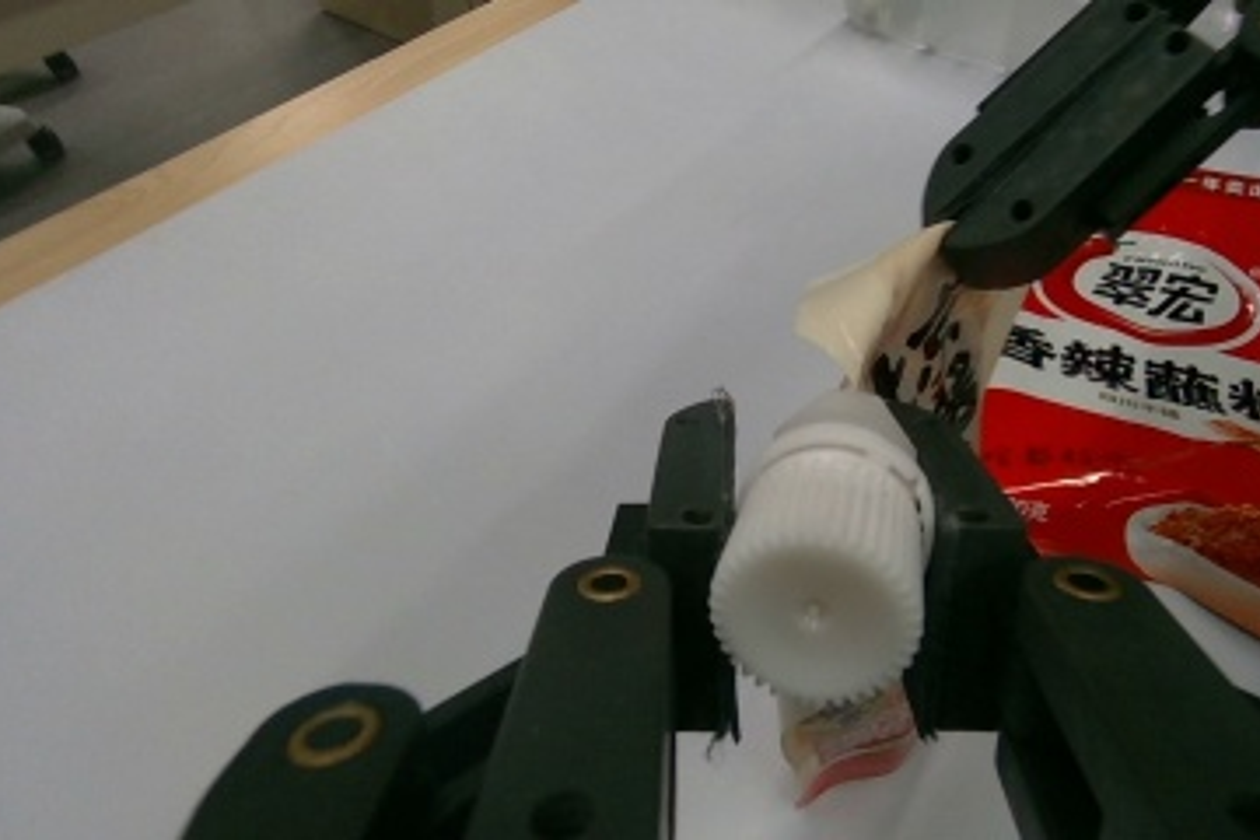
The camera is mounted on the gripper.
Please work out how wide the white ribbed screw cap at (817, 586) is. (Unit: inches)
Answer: 0.7 in
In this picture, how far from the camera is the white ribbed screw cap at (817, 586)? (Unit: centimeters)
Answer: 7.4 cm
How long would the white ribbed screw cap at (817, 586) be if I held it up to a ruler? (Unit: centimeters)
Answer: 3.6 cm
